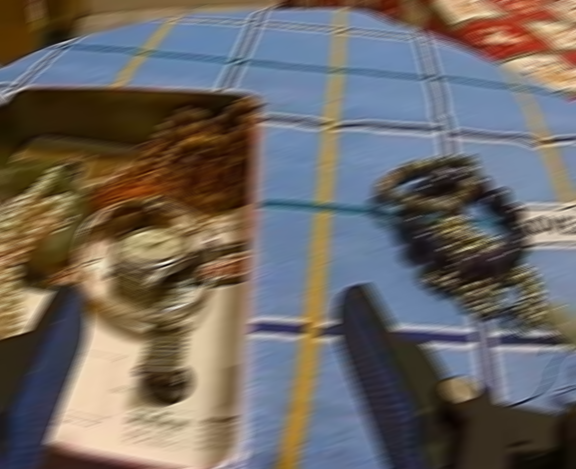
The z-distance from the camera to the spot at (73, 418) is 15.6 cm.
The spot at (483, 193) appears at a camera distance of 26.4 cm.
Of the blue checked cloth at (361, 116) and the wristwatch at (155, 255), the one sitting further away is the blue checked cloth.
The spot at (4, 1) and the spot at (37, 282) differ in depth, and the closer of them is the spot at (37, 282).
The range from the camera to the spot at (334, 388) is 18.1 cm.
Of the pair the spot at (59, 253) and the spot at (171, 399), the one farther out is the spot at (59, 253).
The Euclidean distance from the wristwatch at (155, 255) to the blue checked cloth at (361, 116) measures 18.0 cm.
